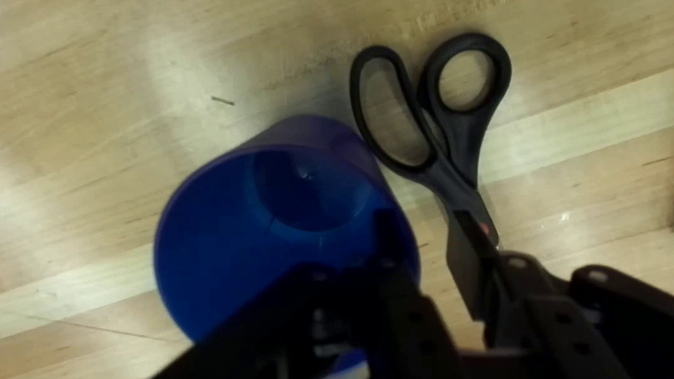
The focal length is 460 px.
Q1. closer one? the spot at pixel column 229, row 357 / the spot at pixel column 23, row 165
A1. spot at pixel column 229, row 357

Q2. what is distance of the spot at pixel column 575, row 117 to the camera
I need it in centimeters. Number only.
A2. 21

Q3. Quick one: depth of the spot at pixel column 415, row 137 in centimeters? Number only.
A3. 22

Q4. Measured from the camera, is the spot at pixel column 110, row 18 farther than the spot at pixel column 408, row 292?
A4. Yes.

